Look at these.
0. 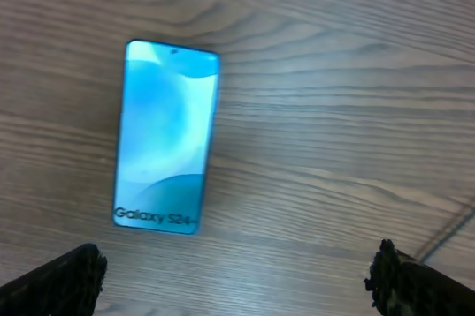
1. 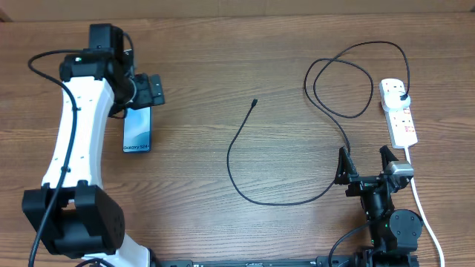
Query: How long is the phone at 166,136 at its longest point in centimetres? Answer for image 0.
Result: 15.6 centimetres
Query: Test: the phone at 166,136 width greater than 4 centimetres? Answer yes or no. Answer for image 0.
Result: yes
